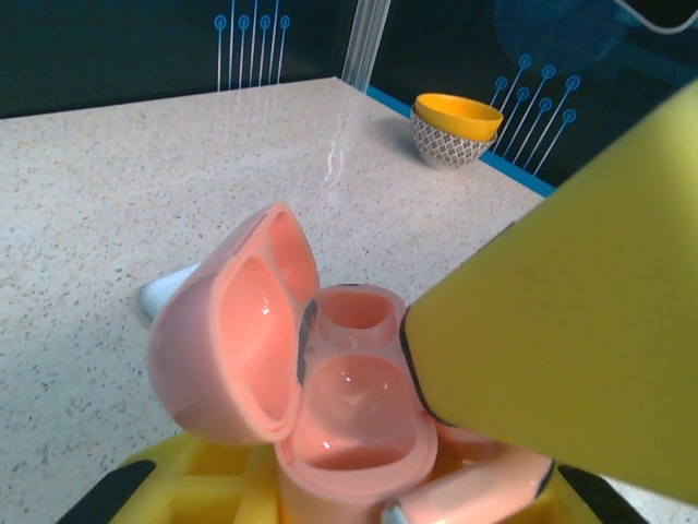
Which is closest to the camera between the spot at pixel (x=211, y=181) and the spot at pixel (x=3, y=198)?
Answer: The spot at pixel (x=3, y=198)
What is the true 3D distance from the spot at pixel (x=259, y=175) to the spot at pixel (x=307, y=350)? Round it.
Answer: 16 inches
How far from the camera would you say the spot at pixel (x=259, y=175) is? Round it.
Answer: 18 inches
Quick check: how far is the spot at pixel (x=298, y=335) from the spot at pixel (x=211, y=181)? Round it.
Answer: 15 inches
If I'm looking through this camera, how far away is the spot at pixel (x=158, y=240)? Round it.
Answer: 14 inches
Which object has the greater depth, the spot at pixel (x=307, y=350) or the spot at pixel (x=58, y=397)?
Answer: The spot at pixel (x=58, y=397)
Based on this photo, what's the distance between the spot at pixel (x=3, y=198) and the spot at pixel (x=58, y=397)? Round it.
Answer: 8 inches
